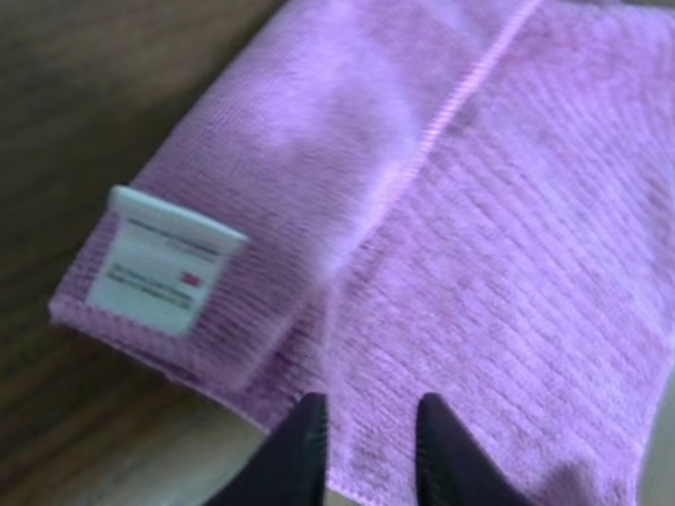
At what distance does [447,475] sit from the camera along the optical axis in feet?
0.199

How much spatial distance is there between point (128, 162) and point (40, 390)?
60mm

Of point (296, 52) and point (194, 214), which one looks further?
point (296, 52)

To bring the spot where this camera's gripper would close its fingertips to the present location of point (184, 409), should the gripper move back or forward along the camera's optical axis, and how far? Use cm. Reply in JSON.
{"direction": "forward", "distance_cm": 2.7}

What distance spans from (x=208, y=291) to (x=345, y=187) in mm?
47

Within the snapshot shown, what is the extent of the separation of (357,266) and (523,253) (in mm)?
75

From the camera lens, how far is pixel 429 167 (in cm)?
16.1

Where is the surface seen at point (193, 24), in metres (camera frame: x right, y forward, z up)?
(-0.043, 0.140, 0.069)

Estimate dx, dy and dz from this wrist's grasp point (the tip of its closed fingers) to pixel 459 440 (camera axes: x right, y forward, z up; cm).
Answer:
(1.4, -2.5, 0.4)

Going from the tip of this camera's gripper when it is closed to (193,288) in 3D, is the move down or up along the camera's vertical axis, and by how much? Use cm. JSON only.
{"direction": "up", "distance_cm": 2.6}

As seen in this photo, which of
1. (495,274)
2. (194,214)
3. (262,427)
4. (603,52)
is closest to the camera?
(194,214)

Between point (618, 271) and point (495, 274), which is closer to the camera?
point (495, 274)

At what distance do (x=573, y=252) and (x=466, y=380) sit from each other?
81 millimetres

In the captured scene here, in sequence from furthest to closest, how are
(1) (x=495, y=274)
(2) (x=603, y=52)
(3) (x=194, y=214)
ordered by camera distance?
(2) (x=603, y=52) > (1) (x=495, y=274) > (3) (x=194, y=214)

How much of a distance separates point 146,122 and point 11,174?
0.034 m

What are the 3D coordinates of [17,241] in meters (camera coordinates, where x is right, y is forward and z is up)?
(-0.075, 0.112, 0.003)

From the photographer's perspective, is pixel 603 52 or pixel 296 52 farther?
pixel 603 52

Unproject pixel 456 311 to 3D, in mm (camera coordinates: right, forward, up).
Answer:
(42, 158, -21)

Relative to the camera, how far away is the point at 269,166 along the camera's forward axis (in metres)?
0.122

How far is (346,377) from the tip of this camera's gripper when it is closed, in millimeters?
42

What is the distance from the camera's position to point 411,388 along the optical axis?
0.145 m

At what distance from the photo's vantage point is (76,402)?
11.2 cm

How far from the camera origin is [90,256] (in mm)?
102

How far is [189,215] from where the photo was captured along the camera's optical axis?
0.103 meters

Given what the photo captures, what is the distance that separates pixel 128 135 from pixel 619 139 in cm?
22.0

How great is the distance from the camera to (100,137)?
12.4cm

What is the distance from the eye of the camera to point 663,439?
0.678 feet
